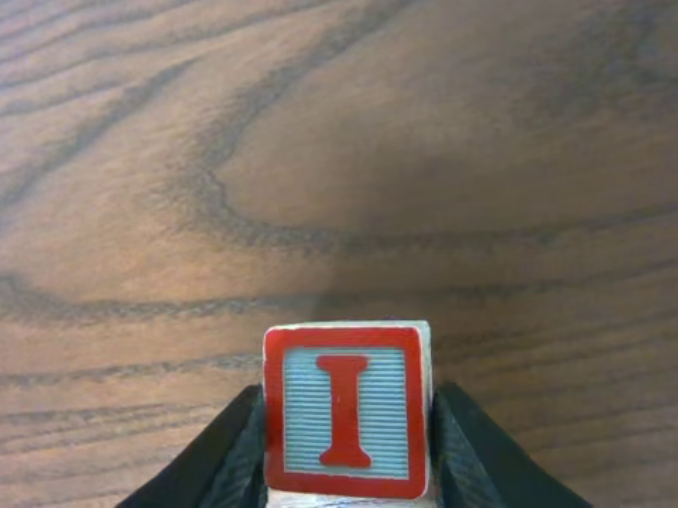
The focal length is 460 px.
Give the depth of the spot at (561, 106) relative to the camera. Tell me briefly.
That's 10.9 centimetres.
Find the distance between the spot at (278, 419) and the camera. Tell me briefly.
8.5 centimetres, roughly.
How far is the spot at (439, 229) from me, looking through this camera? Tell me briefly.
Close to 11.3 centimetres.
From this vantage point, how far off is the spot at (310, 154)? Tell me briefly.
The camera is 12.3 centimetres from the spot at (310, 154).
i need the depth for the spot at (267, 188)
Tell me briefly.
About 12.5 centimetres.
